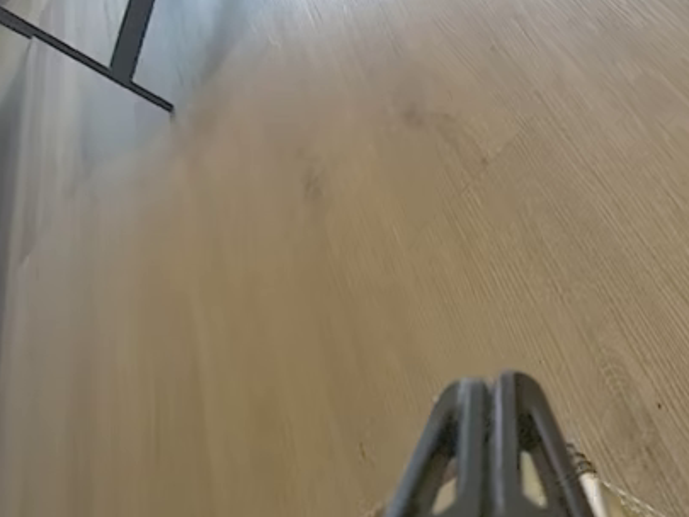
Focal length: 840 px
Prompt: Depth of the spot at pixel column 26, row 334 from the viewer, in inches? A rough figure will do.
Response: It's 67 inches away.

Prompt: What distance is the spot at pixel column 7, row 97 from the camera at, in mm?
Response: That's 2578 millimetres.

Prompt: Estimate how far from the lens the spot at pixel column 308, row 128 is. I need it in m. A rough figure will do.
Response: The spot at pixel column 308, row 128 sits about 1.12 metres away.

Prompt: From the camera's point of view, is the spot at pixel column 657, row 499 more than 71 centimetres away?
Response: No.

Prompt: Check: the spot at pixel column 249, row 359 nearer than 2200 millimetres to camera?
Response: Yes.

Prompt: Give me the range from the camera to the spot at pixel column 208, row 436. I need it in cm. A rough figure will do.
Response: Around 103 centimetres.

